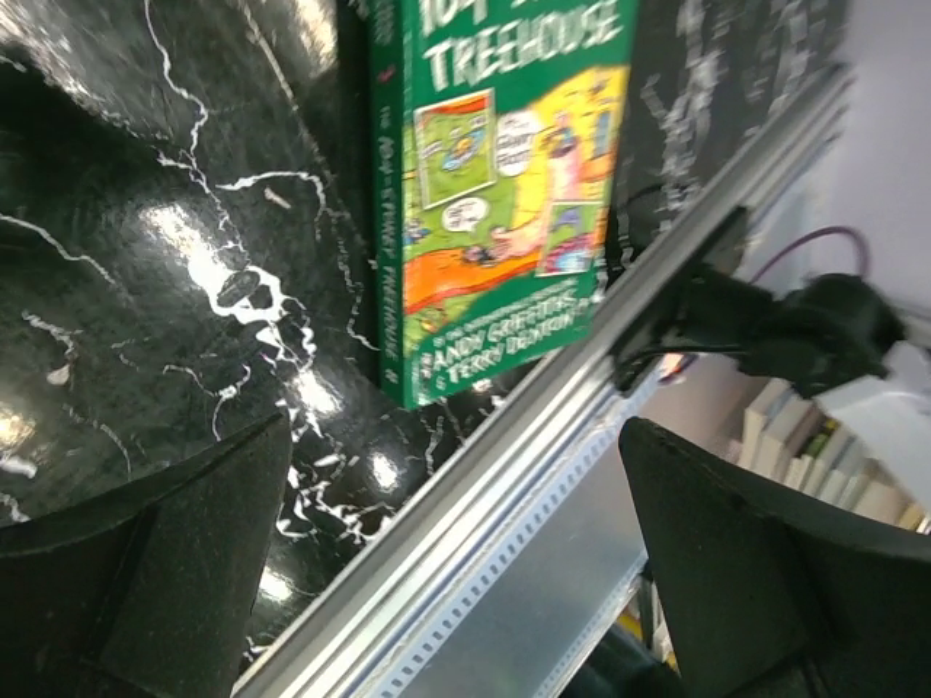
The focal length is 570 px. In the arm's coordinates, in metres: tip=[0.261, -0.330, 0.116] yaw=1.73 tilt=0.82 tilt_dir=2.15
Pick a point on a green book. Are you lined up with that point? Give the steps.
Green book: at (499, 95)
Going straight down, the gripper lands at: (262, 291)
Gap right in the picture ≈ 0.100 m
Gap up in the picture ≈ 0.063 m
Picture right, in the arm's axes = (cos(yaw), sin(yaw)) = (cos(1.73), sin(1.73)) = (-0.159, 0.987)
Picture up, in the arm's axes = (-sin(yaw), cos(yaw)) = (-0.987, -0.159)
Move = gap right · picture right + gap up · picture up = 0.100 · (-0.159, 0.987) + 0.063 · (-0.987, -0.159) = (-0.078, 0.089) m
Goal = tip + move = (0.261, -0.330) + (-0.078, 0.089) = (0.183, -0.241) m
Distance to move = √((-0.078)² + 0.089²) = 0.118 m
Lined up (within 0.02 m)? 0.118 ≥ 0.02, so no
